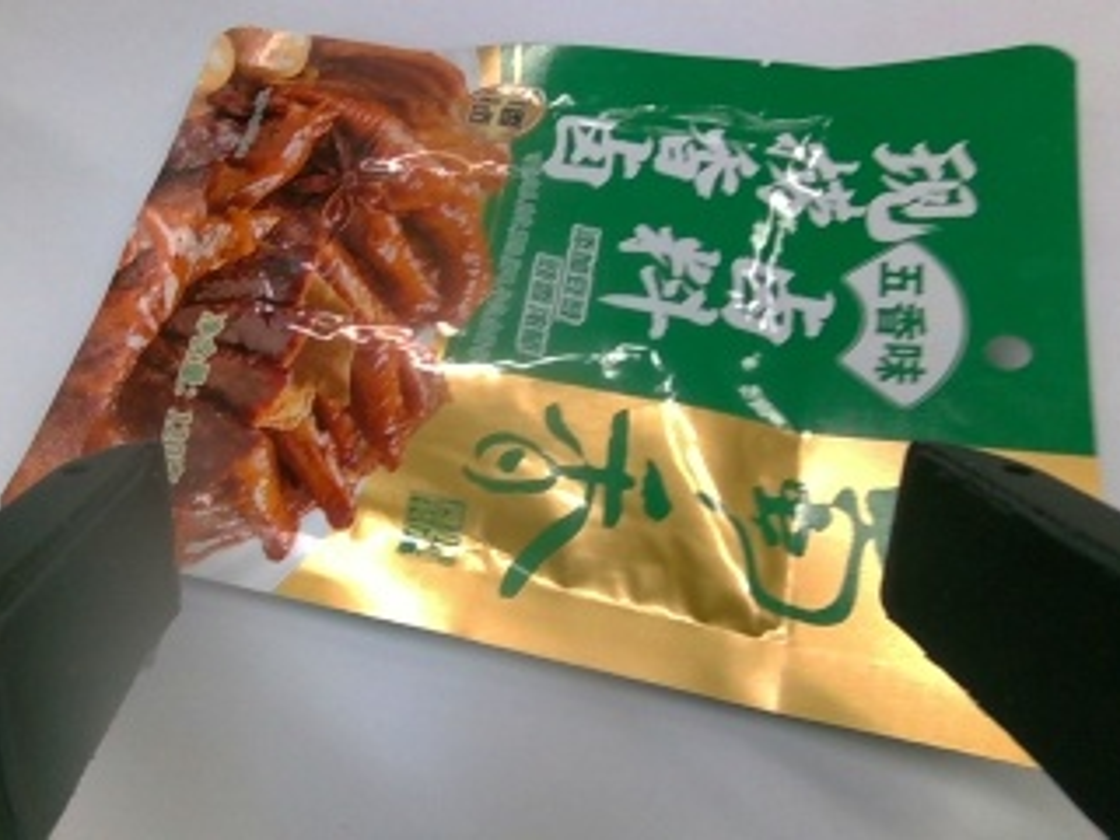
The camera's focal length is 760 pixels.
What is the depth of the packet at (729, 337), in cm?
18.0
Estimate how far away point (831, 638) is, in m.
0.149
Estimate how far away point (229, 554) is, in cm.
17.3
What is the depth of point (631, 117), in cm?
19.7
